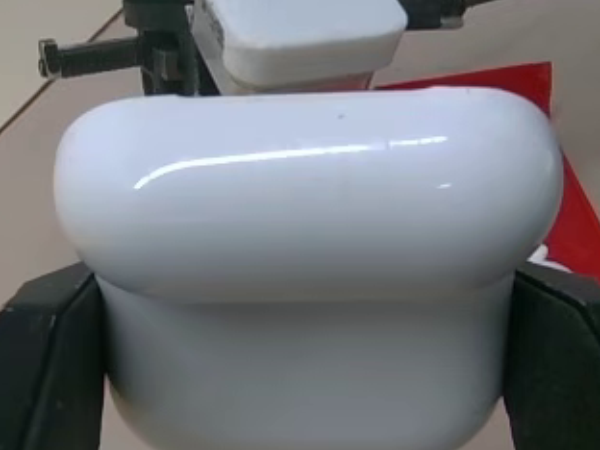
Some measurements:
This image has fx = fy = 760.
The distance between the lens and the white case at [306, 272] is 3.1 inches.
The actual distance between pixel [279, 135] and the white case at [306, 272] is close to 0.6 inches.
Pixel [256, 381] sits 3.5 inches from the camera.
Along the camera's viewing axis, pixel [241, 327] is 3.4 inches out.
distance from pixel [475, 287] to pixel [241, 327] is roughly 1.0 inches
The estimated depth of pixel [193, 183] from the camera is 3.0 inches.
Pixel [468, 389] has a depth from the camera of 3.6 inches.
